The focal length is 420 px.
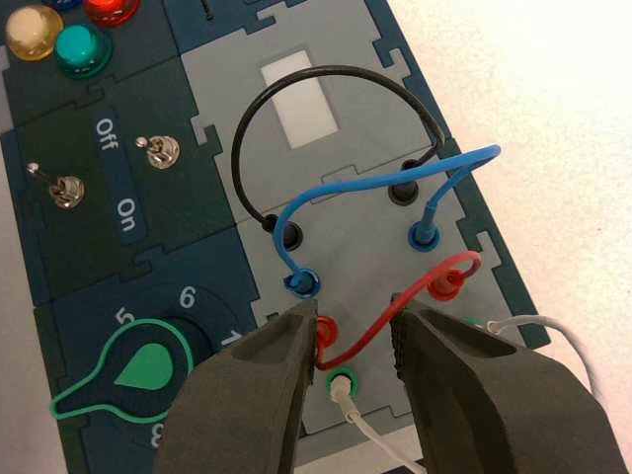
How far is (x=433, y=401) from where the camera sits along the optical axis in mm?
110

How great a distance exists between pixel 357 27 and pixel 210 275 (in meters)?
0.143

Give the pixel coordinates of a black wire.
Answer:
[330, 70]

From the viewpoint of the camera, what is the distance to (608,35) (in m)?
0.278

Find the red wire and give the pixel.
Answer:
[379,320]

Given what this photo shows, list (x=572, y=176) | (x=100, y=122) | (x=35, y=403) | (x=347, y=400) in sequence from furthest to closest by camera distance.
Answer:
(x=35, y=403), (x=572, y=176), (x=100, y=122), (x=347, y=400)

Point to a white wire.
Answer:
[344, 398]

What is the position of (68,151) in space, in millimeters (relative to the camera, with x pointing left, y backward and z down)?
(130, -223, -45)

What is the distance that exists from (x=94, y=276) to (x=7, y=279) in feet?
0.517

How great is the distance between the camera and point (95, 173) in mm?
218

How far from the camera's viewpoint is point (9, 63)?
0.785 feet

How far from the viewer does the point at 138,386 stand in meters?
0.172

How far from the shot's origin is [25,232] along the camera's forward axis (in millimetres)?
219

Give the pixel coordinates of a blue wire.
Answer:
(359,182)

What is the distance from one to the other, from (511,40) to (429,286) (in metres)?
0.211

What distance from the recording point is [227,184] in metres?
0.206

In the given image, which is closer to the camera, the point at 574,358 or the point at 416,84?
the point at 416,84

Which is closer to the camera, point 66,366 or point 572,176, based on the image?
point 66,366

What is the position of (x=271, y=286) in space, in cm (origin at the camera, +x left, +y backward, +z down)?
(2.0, -19.4, 2.3)

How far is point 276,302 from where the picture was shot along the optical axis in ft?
0.630

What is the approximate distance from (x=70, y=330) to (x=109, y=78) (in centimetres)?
13.3
